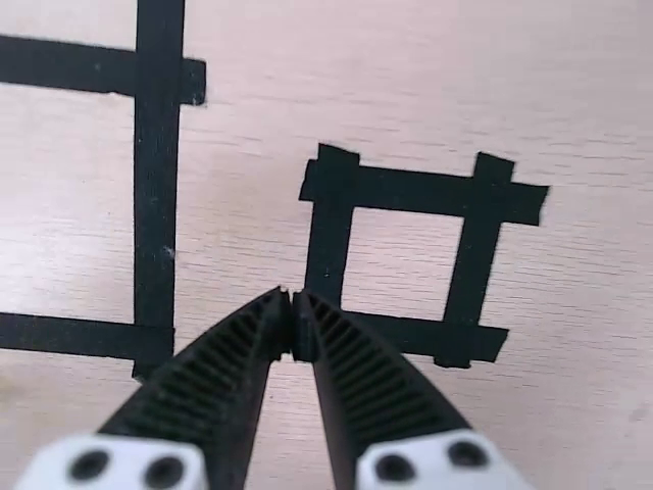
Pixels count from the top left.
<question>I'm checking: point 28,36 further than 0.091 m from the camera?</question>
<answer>yes</answer>
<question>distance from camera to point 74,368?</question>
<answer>0.224 m</answer>
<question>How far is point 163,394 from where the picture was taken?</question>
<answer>0.089 m</answer>
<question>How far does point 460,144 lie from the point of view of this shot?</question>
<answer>0.204 m</answer>
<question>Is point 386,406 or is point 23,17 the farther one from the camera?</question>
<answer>point 23,17</answer>
